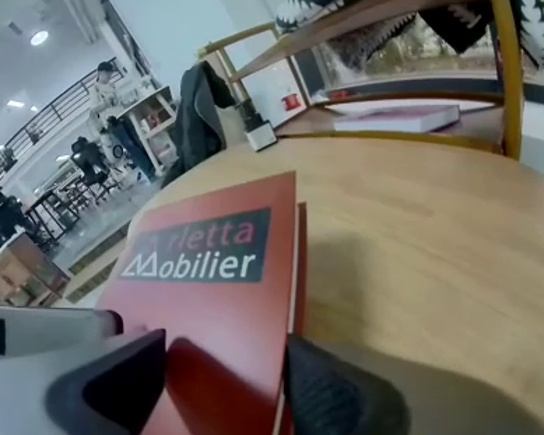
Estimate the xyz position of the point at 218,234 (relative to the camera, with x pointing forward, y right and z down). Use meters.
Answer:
(0.124, -0.032, 0.010)

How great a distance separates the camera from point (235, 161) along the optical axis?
22.87 inches

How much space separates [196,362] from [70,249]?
268.5cm

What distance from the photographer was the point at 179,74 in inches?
69.92

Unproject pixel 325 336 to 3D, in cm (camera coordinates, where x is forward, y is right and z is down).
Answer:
(14.0, 4.1, 8.4)

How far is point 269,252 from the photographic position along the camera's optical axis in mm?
113

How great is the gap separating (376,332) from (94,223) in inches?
113.89

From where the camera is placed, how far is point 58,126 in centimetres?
373.3

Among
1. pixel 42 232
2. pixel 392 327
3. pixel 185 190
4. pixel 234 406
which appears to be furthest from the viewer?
pixel 42 232

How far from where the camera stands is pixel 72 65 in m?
3.45

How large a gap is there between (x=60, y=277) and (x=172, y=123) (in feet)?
6.68

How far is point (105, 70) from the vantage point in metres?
1.70

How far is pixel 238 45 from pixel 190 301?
3.942 feet

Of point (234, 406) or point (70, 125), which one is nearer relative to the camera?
point (234, 406)

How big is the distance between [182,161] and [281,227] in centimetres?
89.7

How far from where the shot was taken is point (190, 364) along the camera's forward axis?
8.7 cm

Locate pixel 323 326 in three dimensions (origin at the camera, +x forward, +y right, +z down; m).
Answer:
(0.146, 0.041, 0.080)

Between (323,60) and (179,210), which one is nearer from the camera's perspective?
(179,210)

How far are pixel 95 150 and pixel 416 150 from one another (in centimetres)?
418.6

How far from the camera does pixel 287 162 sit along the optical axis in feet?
1.39

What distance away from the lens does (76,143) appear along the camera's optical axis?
8.181 feet

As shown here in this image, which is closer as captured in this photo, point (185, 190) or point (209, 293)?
point (209, 293)

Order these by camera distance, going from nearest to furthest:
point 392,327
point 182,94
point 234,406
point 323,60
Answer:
1. point 234,406
2. point 392,327
3. point 182,94
4. point 323,60
